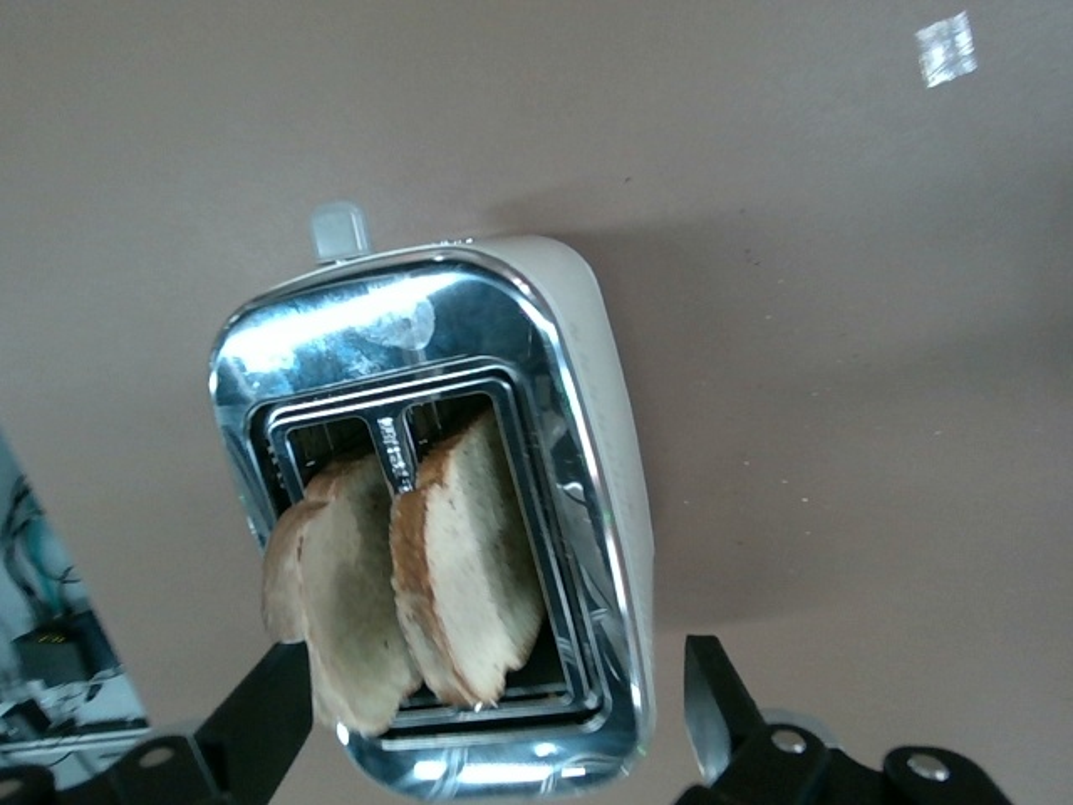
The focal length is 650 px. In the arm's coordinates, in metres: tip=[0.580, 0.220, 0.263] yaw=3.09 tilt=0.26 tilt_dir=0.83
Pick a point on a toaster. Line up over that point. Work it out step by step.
Toaster: pixel (371, 353)
Going straight down, the gripper lands at: (554, 504)
Gap right in the picture ≈ -0.067 m
Gap up in the picture ≈ 0.060 m
Picture right, in the arm's axes = (cos(yaw), sin(yaw)) = (cos(3.09), sin(3.09)) = (-0.999, 0.052)
Picture up, in the arm's axes = (-sin(yaw), cos(yaw)) = (-0.052, -0.999)
Move = gap right * picture right + gap up * picture up = -0.067 * (-0.999, 0.052) + 0.060 * (-0.052, -0.999) = (0.064, -0.063) m
Target = tip + move = (0.580, 0.220) + (0.064, -0.063) = (0.644, 0.157) m
Distance to move = sqrt(0.064^2 + (-0.063)^2) = 0.090 m
Lined up before moving (within 0.02 m)? 0.090 >= 0.02, so no
